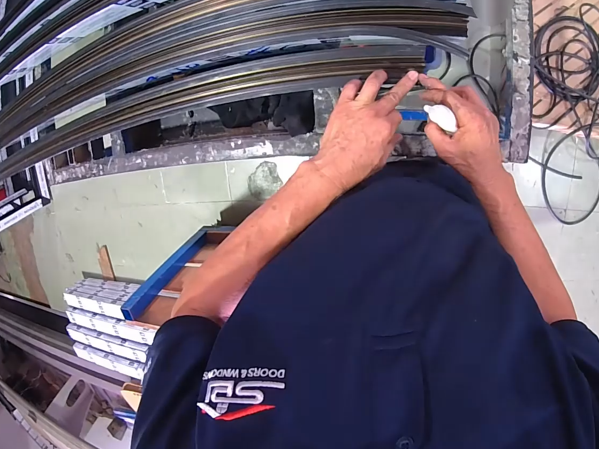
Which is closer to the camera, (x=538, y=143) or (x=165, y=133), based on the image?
(x=165, y=133)

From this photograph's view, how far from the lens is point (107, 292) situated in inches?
73.23

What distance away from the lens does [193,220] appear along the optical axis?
1686 millimetres

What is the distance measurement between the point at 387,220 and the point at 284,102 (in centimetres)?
38.4

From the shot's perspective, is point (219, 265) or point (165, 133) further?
point (165, 133)

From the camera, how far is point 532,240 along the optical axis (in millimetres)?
329

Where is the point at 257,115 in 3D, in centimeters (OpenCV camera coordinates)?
(-8.9, -22.0, 64.1)

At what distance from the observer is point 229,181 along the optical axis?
5.029 ft

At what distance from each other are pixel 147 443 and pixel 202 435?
0.067 meters

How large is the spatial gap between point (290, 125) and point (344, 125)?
0.185 m

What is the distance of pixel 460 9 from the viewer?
1.082 feet

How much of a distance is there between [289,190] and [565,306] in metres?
0.367

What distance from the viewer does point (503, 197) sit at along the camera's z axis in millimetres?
345

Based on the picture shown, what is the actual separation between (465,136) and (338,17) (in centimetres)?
23.0

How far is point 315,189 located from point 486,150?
0.210 meters

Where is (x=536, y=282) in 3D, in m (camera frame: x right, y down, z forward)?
(0.279, 0.066, 0.314)

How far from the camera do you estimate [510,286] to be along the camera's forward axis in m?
0.213

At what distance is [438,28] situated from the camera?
1.152 feet

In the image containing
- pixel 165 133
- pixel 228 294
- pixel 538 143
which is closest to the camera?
pixel 228 294

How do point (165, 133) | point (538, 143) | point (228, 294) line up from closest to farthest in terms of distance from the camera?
point (228, 294)
point (165, 133)
point (538, 143)

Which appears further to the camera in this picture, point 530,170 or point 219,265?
point 530,170

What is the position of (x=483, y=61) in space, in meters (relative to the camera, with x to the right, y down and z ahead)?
(0.696, -0.677, 1.053)

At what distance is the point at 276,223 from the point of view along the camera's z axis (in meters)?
0.364
